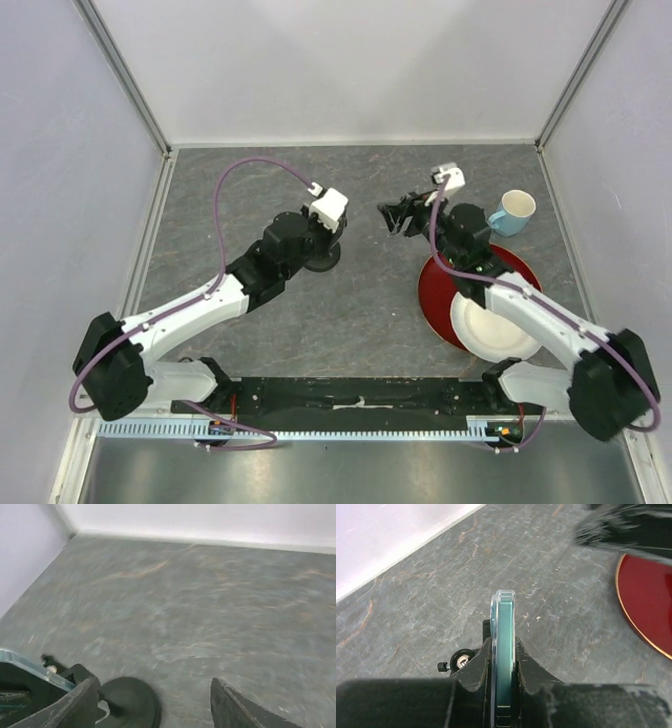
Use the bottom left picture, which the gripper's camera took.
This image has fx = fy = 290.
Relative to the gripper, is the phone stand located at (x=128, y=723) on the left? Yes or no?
yes
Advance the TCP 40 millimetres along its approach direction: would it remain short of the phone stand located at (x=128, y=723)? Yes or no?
yes
